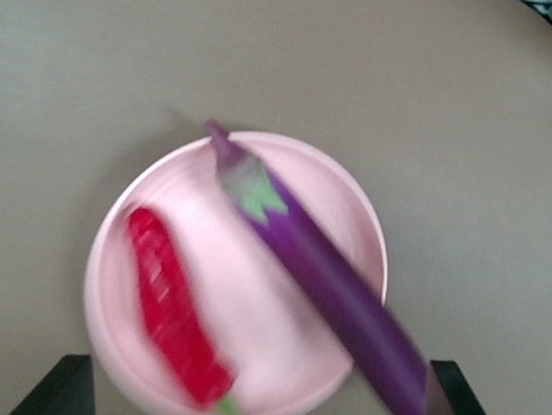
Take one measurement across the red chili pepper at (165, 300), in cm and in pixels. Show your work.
Real size ≈ 13.5 cm
Opposite edges: (128, 217), (212, 403)
Size in the image = √((212 − 128)² + (403 − 217)²) = 204 px
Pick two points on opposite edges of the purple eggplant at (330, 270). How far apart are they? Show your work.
Real size ≈ 3.5 cm
Opposite edges: (304, 291), (345, 259)
Size in the image = √((345 − 304)² + (291 − 259)²) = 52 px
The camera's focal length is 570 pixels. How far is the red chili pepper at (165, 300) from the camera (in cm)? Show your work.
Depth = focal length × real size ÷ size in the image = 570 × 13.5 ÷ 204 = 37.7 cm
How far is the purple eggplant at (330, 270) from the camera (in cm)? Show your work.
Depth = focal length × real size ÷ size in the image = 570 × 3.5 ÷ 52 = 38.4 cm
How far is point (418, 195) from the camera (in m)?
0.433
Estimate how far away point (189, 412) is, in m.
0.392
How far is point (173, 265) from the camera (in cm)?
36.4
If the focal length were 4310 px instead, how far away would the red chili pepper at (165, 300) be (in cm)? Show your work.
Depth = focal length × real size ÷ size in the image = 4310 × 13.5 ÷ 204 = 285.2 cm
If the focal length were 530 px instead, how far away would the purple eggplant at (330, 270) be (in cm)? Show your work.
Depth = focal length × real size ÷ size in the image = 530 × 3.5 ÷ 52 = 35.7 cm
